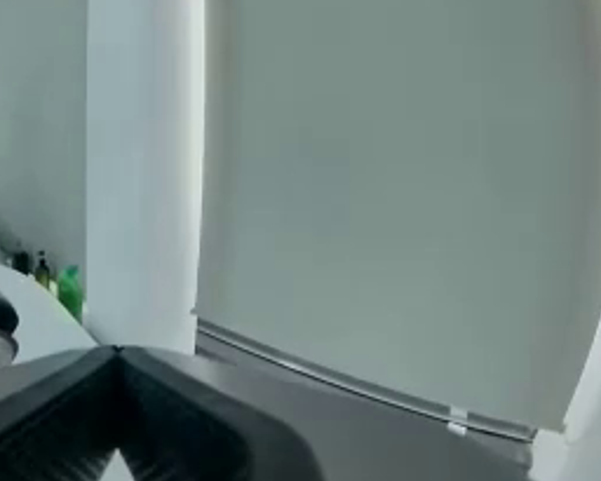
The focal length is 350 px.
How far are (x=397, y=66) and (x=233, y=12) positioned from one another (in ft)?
1.135

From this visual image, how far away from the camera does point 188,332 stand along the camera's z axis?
0.843 metres

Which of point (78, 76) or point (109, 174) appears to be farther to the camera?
point (78, 76)

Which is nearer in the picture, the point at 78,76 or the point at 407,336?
the point at 407,336

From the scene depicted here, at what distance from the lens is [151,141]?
2.026 ft

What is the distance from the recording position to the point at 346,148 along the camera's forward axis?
0.644 m

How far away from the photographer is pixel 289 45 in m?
0.630

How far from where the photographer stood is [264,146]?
0.699m

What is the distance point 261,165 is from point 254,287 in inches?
9.74

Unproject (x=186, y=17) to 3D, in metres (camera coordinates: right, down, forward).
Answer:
(-0.205, -0.472, 0.639)

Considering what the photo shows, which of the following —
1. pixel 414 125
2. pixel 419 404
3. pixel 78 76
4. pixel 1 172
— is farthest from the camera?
pixel 1 172

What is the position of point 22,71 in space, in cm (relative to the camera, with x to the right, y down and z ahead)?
(-97.3, -61.5, 91.3)

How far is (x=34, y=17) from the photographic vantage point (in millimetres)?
838

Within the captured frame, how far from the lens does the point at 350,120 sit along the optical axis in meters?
0.630

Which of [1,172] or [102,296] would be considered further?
[1,172]

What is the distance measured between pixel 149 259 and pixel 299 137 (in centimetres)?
37.6

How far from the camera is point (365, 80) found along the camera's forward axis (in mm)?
604

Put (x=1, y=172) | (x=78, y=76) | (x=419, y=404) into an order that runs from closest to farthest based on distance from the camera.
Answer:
(x=419, y=404), (x=78, y=76), (x=1, y=172)

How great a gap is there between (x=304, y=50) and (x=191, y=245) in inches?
18.43

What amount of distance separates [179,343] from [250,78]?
617mm

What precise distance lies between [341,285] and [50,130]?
3.234ft

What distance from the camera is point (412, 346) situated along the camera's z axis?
66.3 cm

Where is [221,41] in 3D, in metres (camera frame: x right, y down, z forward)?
(-0.136, -0.415, 0.670)
